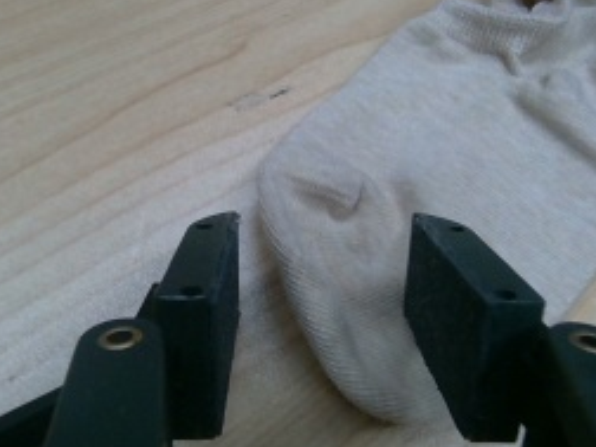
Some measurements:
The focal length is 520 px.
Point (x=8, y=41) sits 6 inches from the camera.
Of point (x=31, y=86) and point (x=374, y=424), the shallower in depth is point (x=374, y=424).
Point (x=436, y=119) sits 6 inches from the camera.
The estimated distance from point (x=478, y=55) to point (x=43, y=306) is 6 inches.
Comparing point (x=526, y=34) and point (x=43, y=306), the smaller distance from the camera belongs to point (x=43, y=306).
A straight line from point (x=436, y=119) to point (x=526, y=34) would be 2 inches long.
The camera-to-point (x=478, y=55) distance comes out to 6 inches.
